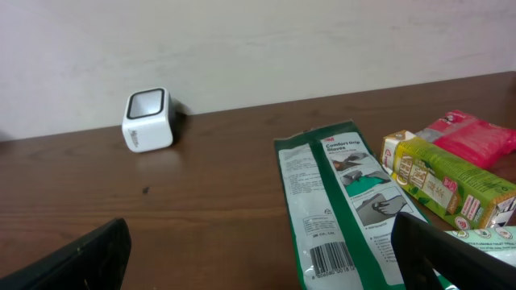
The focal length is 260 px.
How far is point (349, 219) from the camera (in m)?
0.281
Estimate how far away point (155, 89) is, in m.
0.544
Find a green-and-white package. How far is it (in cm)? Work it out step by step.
Pixel: (347, 200)
Opposite edges: (291, 220), (409, 199)
Apparent span = sqrt((409 - 291)**2 + (220 - 199)**2) = 120 px
Physical span ~ 12.8 cm
Distance from the camera = focal length * physical span / apparent span = 260 * 12.8 / 120 = 27.7 cm
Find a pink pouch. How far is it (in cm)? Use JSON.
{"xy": [479, 141], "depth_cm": 33.0}
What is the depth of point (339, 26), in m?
0.533
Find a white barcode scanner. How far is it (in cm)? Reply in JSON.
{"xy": [149, 115], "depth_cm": 48.8}
